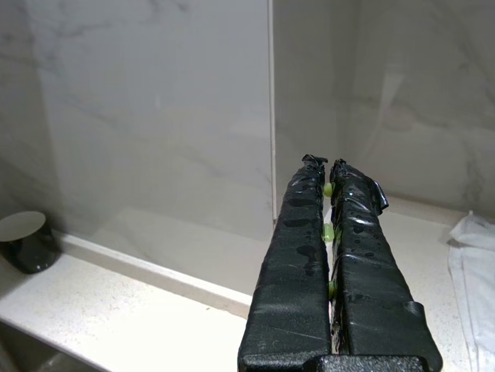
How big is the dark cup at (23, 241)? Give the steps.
Physical span ~ 11.6 cm
Edge pixels: (12, 215), (36, 272)
Apparent span = sqrt((36 - 12)**2 + (272 - 215)**2) = 62 px
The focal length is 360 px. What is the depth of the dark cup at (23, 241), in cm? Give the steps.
Distance = focal length * physical span / apparent span = 360 * 11.6 / 62 = 67.4 cm
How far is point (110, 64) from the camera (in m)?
0.453
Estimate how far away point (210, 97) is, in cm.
42.3
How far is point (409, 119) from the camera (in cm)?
76.2
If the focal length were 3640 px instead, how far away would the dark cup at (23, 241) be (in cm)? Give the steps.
Distance = focal length * physical span / apparent span = 3640 * 11.6 / 62 = 681.0 cm
